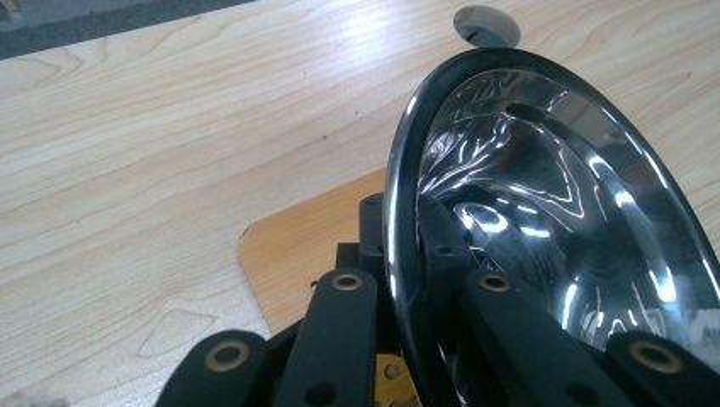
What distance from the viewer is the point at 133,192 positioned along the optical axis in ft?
0.577

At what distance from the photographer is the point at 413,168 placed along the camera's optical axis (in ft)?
0.294

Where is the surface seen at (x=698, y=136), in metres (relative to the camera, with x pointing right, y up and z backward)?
(0.215, 0.042, -0.232)

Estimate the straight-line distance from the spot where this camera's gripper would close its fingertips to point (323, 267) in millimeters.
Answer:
62

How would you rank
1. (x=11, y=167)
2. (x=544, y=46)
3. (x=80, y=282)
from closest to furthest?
1. (x=80, y=282)
2. (x=11, y=167)
3. (x=544, y=46)

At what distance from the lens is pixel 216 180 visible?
0.601ft

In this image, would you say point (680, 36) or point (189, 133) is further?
point (680, 36)

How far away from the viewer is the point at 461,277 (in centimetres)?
7.9

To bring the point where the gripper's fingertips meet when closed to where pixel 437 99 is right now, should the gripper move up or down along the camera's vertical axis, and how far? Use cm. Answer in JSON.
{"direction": "up", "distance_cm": 3.8}

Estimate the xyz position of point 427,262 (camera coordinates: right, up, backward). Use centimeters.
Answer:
(1.5, -1.3, -8.1)

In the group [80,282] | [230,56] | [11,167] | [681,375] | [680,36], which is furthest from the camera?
[680,36]

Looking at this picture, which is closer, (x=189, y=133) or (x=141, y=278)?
(x=141, y=278)

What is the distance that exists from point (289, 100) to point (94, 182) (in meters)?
0.106

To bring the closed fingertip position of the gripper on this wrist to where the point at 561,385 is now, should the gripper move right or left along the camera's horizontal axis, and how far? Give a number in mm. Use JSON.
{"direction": "right", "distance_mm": 17}

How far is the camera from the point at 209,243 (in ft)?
0.551

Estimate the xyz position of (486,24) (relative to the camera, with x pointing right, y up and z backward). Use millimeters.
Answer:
(90, 129, -264)

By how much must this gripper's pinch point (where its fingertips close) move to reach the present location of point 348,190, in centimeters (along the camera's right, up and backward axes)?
(-1.6, 1.4, -7.1)

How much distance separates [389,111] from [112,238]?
15.5 centimetres

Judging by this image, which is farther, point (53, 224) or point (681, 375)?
point (53, 224)

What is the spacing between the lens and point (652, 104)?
0.794 feet

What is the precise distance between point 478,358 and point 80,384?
0.494 ft

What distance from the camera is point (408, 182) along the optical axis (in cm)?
8.8

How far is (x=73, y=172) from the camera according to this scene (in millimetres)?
178

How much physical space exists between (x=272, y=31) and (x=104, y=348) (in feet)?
0.648

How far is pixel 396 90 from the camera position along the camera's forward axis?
0.734 ft

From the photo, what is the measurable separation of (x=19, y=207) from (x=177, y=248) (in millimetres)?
75

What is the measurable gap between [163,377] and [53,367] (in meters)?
0.041
